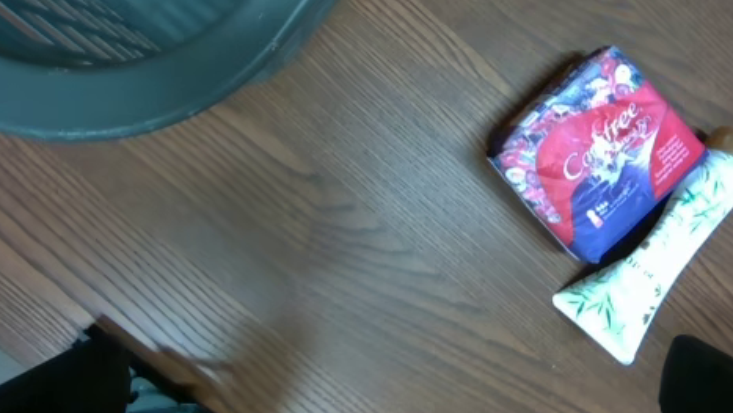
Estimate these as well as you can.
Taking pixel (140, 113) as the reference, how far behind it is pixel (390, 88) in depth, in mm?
Around 233 millimetres deeper.
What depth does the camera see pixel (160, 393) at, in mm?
Estimated at 400 millimetres.
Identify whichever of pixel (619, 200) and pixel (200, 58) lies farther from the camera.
Pixel (619, 200) lies farther out.
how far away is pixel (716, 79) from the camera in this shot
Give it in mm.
Estimated at 434 millimetres.
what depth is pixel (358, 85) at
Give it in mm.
Looks like 411 millimetres.
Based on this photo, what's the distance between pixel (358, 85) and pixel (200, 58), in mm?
I'd say 239 millimetres.
